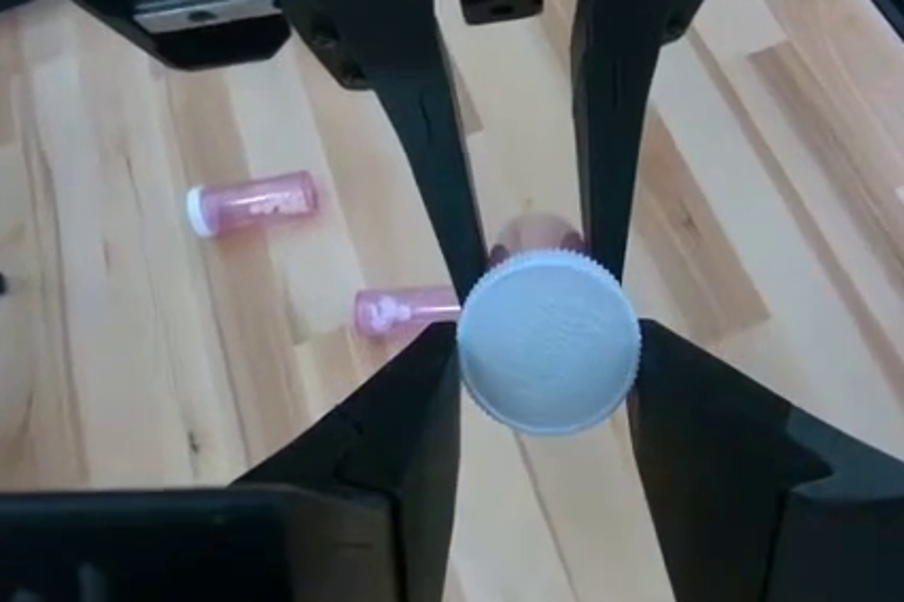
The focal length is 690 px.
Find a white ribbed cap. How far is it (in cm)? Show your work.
Location: (546, 331)
Endpoints: (548, 251), (548, 433)
Size in the image = 433 - 251 = 182 px
Actual size ≈ 2.6 cm
Depth = focal length × actual size / size in the image = 690 × 2.6 / 182 = 9.9 cm
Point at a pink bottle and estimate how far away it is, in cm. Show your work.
Location: (226, 206)
Endpoints: (187, 213), (317, 195)
Size in the image = √((317 - 187)² + (213 - 195)²) = 131 px
Actual size ≈ 6.6 cm
Depth = focal length × actual size / size in the image = 690 × 6.6 / 131 = 34.8 cm
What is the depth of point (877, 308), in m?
0.32
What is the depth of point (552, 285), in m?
0.09
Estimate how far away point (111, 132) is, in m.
0.40
